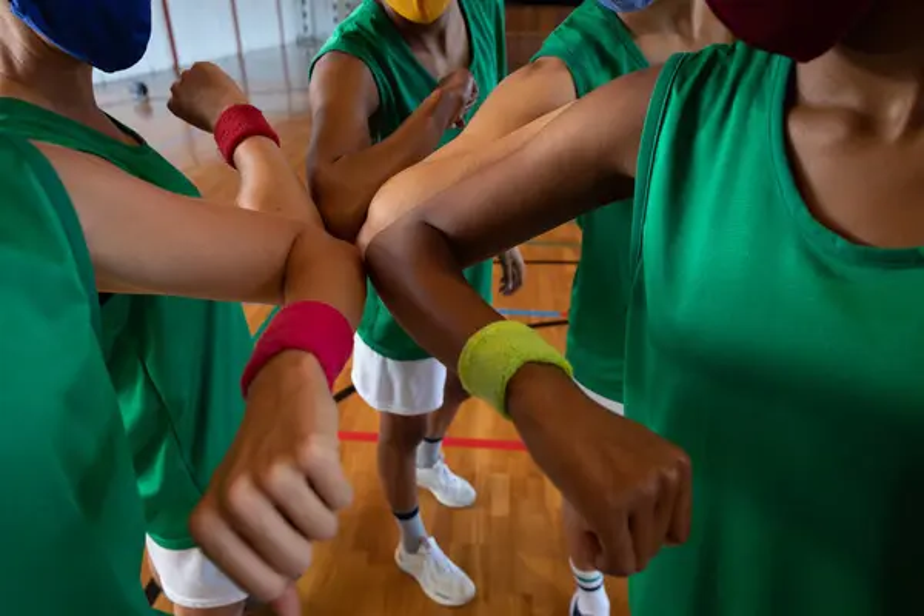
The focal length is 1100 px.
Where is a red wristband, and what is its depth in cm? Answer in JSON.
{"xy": [304, 338], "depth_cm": 83.1}
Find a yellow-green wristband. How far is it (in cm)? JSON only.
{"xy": [502, 359], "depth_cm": 82.6}
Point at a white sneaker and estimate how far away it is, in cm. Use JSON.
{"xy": [436, 575], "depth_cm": 199.8}
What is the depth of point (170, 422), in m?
1.206
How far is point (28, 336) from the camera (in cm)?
78.6
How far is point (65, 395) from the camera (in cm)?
80.7
